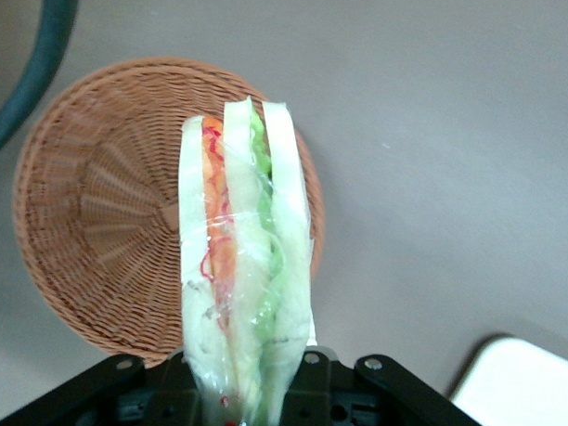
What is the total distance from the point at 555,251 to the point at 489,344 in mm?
119

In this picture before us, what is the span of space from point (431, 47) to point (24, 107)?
420 mm

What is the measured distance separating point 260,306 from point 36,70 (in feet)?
1.316

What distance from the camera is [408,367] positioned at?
0.394 metres

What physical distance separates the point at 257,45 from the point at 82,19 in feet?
0.590

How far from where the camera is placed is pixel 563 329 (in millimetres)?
376

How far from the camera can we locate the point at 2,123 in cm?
38.4

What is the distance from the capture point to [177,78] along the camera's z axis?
32.2cm

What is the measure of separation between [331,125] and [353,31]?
0.092m

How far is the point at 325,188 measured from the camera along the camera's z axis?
371mm

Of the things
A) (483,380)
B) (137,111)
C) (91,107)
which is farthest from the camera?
(483,380)

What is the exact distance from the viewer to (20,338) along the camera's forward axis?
1.380 feet

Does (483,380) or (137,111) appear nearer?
(137,111)

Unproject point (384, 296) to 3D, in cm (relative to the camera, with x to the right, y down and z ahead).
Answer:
(10.8, 9.0, 38.4)

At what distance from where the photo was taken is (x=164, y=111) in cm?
36.0

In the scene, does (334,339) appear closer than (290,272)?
No

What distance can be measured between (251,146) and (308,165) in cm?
17.8

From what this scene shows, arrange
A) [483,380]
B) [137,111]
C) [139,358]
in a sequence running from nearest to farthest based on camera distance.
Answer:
[139,358]
[137,111]
[483,380]

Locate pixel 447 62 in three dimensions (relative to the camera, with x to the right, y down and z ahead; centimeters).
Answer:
(15.9, -14.6, 34.6)

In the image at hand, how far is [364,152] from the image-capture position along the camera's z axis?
1.193 ft

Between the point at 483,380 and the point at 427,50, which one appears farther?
the point at 483,380

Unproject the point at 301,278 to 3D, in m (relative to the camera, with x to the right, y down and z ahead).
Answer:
(0.006, 0.022, 0.122)

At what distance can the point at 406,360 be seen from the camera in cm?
39.3
